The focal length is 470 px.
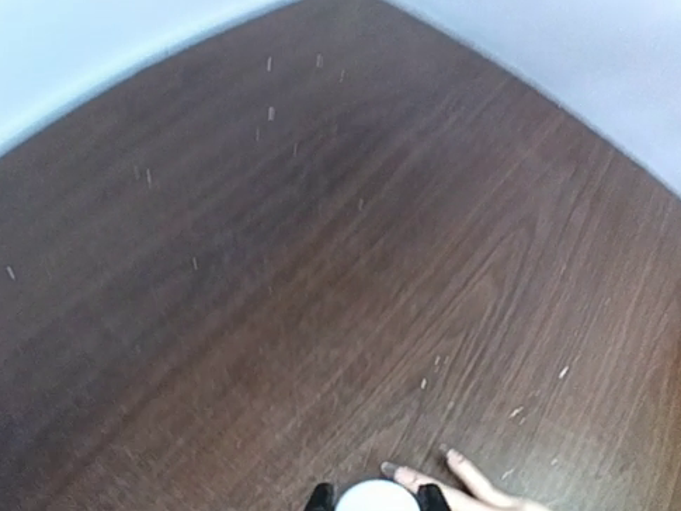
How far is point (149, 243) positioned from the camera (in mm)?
351

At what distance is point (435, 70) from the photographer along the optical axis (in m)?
0.547

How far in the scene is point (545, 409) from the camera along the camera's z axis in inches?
12.99

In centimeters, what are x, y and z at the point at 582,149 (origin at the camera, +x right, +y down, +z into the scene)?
(29.7, -13.3, 52.2)

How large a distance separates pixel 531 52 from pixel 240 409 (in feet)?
1.983

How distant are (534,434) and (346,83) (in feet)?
1.304

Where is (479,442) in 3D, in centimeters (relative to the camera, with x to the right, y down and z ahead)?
(9.8, 13.4, 30.9)

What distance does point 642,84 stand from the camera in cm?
51.7

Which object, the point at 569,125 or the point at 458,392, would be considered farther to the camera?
the point at 569,125

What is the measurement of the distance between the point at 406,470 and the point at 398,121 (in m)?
0.344

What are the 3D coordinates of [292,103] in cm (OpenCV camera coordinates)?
(-5.0, -15.5, 46.6)

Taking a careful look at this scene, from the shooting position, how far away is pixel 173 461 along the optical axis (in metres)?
0.270

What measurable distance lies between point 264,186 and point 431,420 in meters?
0.234

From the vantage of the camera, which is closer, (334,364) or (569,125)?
(334,364)

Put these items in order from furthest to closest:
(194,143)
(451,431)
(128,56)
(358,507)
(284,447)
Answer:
(128,56)
(194,143)
(451,431)
(284,447)
(358,507)

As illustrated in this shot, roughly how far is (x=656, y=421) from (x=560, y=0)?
531 millimetres

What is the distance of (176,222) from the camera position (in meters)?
0.366

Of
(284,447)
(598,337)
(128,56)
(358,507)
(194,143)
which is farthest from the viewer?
(128,56)

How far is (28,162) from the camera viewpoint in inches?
14.71

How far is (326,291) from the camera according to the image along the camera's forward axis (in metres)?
0.356

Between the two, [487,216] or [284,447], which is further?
[487,216]

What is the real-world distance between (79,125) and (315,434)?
1.182 ft

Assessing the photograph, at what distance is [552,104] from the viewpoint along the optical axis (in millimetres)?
565
